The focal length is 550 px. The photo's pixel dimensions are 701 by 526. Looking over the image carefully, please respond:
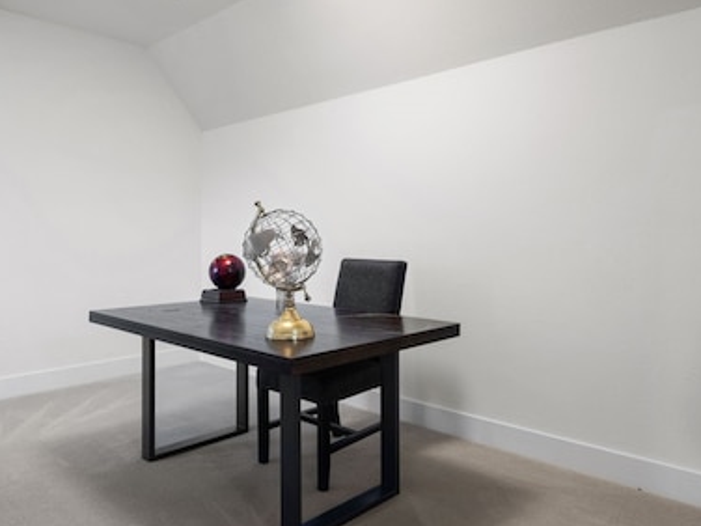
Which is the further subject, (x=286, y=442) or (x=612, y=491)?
(x=612, y=491)

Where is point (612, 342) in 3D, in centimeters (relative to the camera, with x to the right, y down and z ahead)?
(115, 34, 240)

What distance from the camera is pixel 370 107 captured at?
3.38 meters

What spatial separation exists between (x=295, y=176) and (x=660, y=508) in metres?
2.84

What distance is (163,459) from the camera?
268 centimetres

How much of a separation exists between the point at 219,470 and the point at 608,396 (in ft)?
5.79

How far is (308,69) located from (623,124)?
2.00m

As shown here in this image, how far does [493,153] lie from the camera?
278 cm

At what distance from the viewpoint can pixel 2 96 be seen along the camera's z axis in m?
3.65

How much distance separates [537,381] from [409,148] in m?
1.46

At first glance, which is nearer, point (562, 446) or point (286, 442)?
point (286, 442)

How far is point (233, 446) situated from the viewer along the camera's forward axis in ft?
9.35

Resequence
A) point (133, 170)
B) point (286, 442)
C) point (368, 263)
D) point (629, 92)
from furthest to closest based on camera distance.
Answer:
point (133, 170), point (368, 263), point (629, 92), point (286, 442)

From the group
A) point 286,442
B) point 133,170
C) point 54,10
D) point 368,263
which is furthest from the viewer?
point 133,170

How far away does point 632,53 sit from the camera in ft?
7.44

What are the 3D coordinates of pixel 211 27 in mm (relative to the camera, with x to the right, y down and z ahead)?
(-942, -1612, 3675)

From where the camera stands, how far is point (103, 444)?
288 cm

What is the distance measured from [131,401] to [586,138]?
10.1 ft

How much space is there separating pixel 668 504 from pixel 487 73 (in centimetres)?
209

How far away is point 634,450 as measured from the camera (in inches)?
92.5

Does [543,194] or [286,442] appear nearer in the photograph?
[286,442]

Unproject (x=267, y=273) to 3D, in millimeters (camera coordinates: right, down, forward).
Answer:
(-310, 34, 2090)

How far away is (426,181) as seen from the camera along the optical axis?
3108 mm
